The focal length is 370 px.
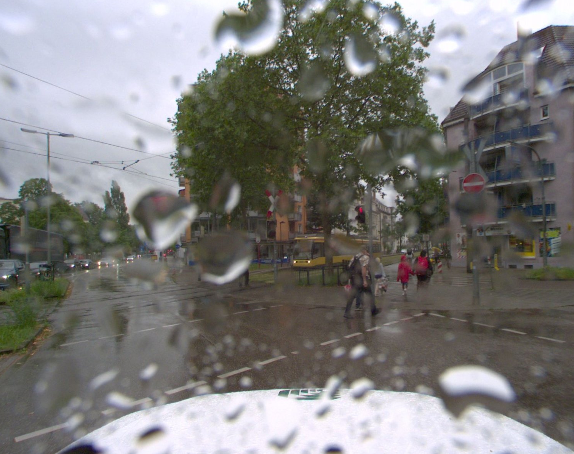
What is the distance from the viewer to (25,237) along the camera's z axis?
51.5 feet

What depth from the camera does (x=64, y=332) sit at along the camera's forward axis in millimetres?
8567

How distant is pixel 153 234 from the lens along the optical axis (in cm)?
3419

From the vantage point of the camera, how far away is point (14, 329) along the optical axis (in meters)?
7.84

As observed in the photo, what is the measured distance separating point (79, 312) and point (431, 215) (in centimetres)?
1123

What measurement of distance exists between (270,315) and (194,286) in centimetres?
1195

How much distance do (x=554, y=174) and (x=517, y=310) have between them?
20109mm

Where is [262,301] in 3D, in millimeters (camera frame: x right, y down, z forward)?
(-814, 2541, 12814)

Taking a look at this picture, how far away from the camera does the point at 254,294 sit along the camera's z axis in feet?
49.9

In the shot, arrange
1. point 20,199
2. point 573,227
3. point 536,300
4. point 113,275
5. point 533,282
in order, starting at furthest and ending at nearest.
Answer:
point 20,199 > point 113,275 > point 573,227 > point 533,282 > point 536,300

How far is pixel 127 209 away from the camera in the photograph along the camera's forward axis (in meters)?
33.3

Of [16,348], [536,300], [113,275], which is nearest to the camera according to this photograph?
[16,348]

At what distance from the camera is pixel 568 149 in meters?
23.9

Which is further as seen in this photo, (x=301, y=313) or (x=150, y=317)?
(x=150, y=317)

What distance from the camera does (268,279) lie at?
23.1 meters

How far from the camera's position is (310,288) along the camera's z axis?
16619mm

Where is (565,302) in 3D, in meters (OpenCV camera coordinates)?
(7.41, 2.00, 9.49)

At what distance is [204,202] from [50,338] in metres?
29.2

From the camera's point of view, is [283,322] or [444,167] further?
[444,167]

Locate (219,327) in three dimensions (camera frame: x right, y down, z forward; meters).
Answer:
(-1.46, 2.19, 8.13)

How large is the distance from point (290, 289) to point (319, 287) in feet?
4.64

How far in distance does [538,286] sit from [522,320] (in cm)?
843

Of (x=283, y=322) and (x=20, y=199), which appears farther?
(x=20, y=199)
